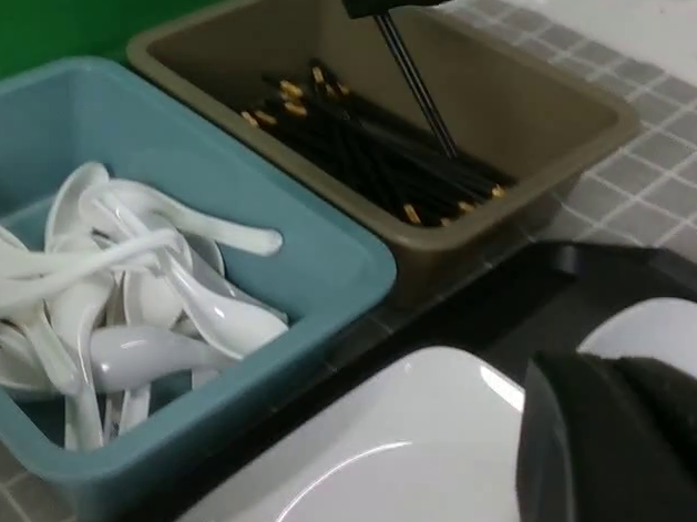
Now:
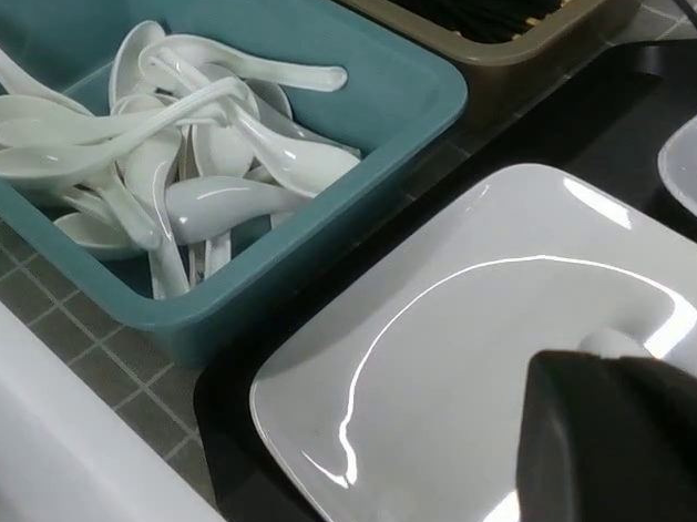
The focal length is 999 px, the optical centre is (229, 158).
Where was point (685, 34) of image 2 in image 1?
[601, 239]
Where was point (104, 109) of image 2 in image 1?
[39, 245]
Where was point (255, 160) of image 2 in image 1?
[183, 313]
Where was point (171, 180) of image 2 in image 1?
[97, 324]
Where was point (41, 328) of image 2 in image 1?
out of view
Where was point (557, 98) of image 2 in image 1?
[479, 285]
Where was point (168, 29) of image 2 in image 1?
[113, 173]
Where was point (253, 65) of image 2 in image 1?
[191, 219]
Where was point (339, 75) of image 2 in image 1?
[275, 239]
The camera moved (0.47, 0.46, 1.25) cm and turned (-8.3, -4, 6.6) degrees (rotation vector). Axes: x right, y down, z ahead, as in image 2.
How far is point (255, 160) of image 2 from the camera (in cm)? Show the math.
Same point in image 1: (183, 313)
Lens distortion: small
With the camera's turn undone = (183, 313) rotated by (8.3, 4, -6.6) degrees = (263, 167)
Disparity in x = 263 - 255 = 8 px, too small to triangulate
Estimated depth ≈ 59.8 cm
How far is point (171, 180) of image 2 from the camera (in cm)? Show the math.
Same point in image 1: (97, 324)
Lens distortion: small
With the camera's turn undone = (97, 324) rotated by (8.3, 4, -6.6) degrees = (180, 187)
Disparity in x = 180 - 171 = 9 px, too small to triangulate
Estimated depth ≈ 56.7 cm
